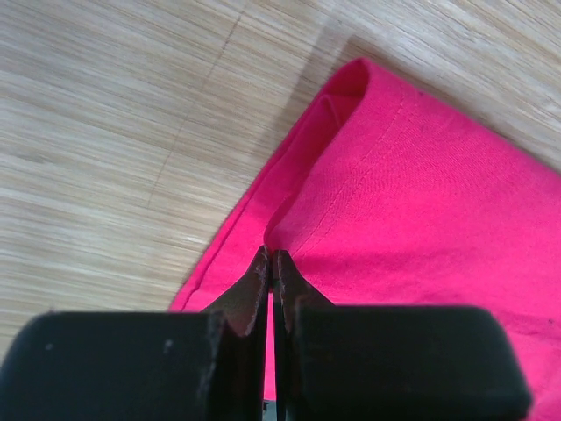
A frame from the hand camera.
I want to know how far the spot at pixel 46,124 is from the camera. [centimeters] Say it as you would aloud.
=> Fourteen centimetres.
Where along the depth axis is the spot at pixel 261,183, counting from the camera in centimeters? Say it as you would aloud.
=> Seventeen centimetres.
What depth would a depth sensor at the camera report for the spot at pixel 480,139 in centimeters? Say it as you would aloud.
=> Fifteen centimetres.
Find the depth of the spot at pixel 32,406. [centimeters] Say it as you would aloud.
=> Three centimetres.
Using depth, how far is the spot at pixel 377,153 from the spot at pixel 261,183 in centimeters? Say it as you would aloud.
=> Five centimetres.
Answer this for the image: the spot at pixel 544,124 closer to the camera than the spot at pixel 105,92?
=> No.
